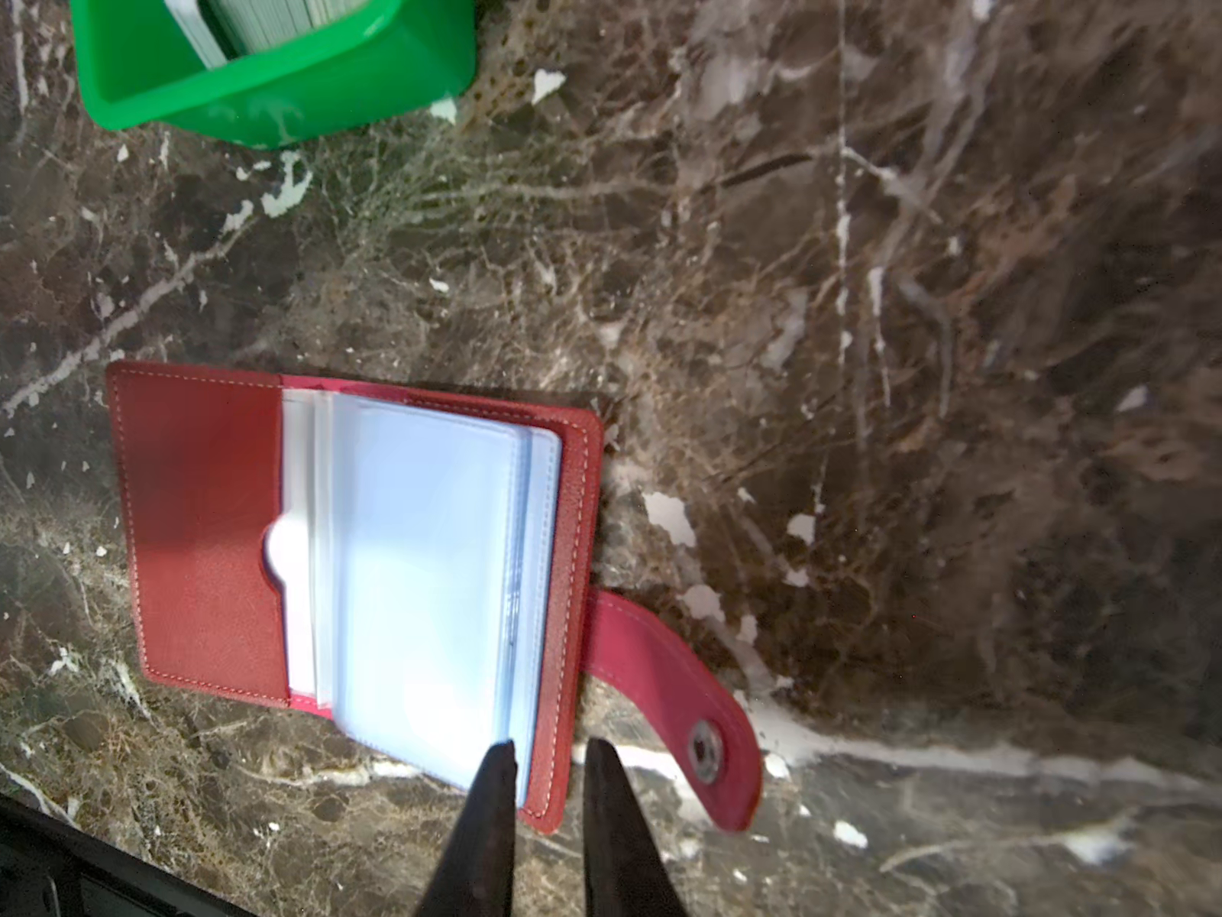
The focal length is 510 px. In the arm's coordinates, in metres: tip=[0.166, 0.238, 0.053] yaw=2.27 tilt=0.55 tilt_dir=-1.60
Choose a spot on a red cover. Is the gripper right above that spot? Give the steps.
Red cover: pixel (196, 422)
Where the gripper would land: (605, 673)
Error right in the picture: about -0.128 m
Error up in the picture: about 0.058 m
Picture right, in the arm's axes = (cos(yaw), sin(yaw)) = (cos(2.27), sin(2.27)) = (-0.644, 0.765)
Picture up, in the arm's axes = (-sin(yaw), cos(yaw)) = (-0.765, -0.644)
Move = error right * picture right + error up * picture up = -0.128 * (-0.644, 0.765) + 0.058 * (-0.765, -0.644) = (0.038, -0.135) m
New position = tip + move = (0.166, 0.238) + (0.038, -0.135) = (0.204, 0.103) m
Distance to move = sqrt(0.038^2 + (-0.135)^2) = 0.140 m
Lined up (within 0.02 m)? 0.140 >= 0.02, so no
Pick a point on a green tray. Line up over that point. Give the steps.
Green tray: pixel (303, 97)
Where the gripper would land: (605, 673)
Error right in the picture: about -0.067 m
Error up in the picture: about 0.129 m
Picture right, in the arm's axes = (cos(yaw), sin(yaw)) = (cos(2.27), sin(2.27)) = (-0.644, 0.765)
Picture up, in the arm's axes = (-sin(yaw), cos(yaw)) = (-0.765, -0.644)
Move = error right * picture right + error up * picture up = -0.067 * (-0.644, 0.765) + 0.129 * (-0.765, -0.644) = (-0.056, -0.134) m
New position = tip + move = (0.166, 0.238) + (-0.056, -0.134) = (0.110, 0.104) m
Distance to move = sqrt((-0.056)^2 + (-0.134)^2) = 0.145 m
Already lined up (within 0.02 m)? 0.145 >= 0.02, so no
